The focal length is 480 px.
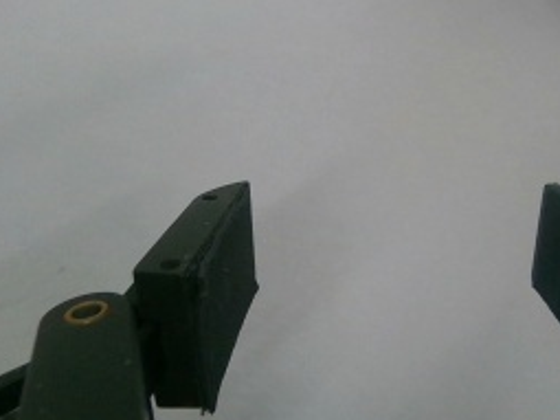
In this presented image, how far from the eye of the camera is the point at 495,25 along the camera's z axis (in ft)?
0.86

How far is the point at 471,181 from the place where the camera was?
204mm

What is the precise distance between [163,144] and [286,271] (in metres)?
0.06

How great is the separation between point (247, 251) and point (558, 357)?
0.14 meters

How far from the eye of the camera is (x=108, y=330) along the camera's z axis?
0.07m

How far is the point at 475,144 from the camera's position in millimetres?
215

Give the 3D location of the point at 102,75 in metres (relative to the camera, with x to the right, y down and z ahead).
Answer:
(-0.065, -0.050, 0.188)

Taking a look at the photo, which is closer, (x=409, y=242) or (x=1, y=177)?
(x=1, y=177)

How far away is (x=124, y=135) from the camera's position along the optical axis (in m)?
0.18

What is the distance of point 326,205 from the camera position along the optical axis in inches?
7.18

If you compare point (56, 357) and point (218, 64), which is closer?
point (56, 357)

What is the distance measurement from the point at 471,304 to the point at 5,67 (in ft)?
0.62

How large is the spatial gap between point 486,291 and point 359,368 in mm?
64

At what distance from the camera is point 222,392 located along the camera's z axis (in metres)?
0.14

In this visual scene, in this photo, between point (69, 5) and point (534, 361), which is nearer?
point (534, 361)

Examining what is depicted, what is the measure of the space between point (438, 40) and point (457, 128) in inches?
2.25

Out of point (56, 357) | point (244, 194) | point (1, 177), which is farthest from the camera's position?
point (1, 177)

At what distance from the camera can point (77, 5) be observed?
0.658ft

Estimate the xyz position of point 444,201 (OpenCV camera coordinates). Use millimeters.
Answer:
(70, -4, 196)

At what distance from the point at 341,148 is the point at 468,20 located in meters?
0.13

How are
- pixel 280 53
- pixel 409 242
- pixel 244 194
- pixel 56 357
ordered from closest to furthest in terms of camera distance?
pixel 56 357, pixel 244 194, pixel 409 242, pixel 280 53

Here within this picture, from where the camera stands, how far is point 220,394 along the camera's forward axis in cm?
14.5

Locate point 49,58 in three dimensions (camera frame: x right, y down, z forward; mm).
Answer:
(-83, -55, 186)
